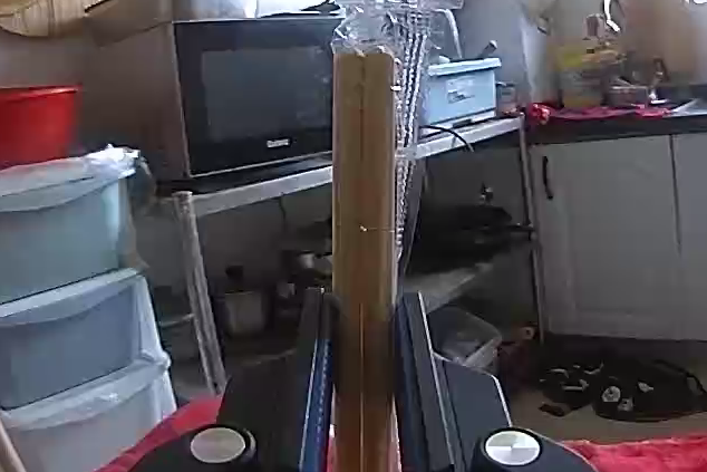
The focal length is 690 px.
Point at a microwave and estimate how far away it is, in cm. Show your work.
Location: (210, 98)
Opposite edges: (207, 19), (215, 173)
Apparent span = √((215 - 207)² + (173 - 19)²) = 154 px
True span ≈ 26.0 cm
Distance = focal length · true span / apparent span = 690 · 26.0 / 154 = 116.5 cm
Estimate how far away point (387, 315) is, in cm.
11.6
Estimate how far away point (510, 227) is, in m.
1.821
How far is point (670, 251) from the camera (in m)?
1.737
